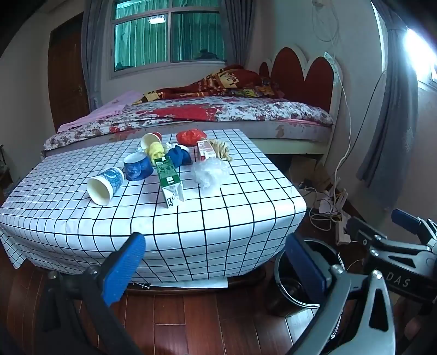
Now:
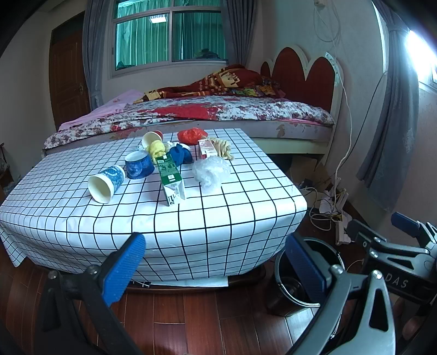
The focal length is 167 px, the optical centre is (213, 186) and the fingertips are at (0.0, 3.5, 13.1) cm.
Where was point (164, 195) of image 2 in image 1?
[163, 197]
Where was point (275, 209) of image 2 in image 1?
[275, 210]
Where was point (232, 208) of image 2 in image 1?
[231, 210]
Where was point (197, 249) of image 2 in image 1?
[196, 251]
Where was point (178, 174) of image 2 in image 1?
[177, 176]
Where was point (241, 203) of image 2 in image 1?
[240, 205]
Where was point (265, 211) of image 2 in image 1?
[264, 212]
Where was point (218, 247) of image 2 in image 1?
[217, 248]
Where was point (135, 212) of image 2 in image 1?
[134, 214]
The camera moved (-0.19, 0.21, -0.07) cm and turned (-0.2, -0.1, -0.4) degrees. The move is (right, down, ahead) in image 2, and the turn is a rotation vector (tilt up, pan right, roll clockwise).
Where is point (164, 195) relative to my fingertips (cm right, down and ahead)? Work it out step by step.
In image 1: (163, 197)
Lens distortion: small
Corrected for the turn = (163, 197) rotated by (0.2, 0.1, 0.4) degrees = (163, 196)
Parallax in x = 163 − 164 = -1 px, too small to triangulate
Estimated depth ≈ 34.6 cm
Right of the camera ≈ -10.4 cm
Down from the camera ≈ 1.9 cm
From the fingertips = (right, down, depth) − fingertips = (-10.4, 1.9, 34.6) − (0.0, 3.5, 13.1) = (-10.4, -1.6, 21.5) cm
Is that point where the fingertips would close? no
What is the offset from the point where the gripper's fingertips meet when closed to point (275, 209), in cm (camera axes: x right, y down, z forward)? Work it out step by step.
In image 1: (275, 210)
Lens distortion: small
Corrected for the turn = (275, 210) rotated by (0.2, 0.1, 0.4) degrees = (275, 210)
Parallax in y = 210 − 209 = 1 px, too small to triangulate
Estimated depth ≈ 30.4 cm
Right of the camera ≈ 12.1 cm
Down from the camera ≈ 4.5 cm
From the fingertips = (right, down, depth) − fingertips = (12.1, 4.5, 30.4) − (0.0, 3.5, 13.1) = (12.1, 1.0, 17.3) cm
Is that point where the fingertips would close? no
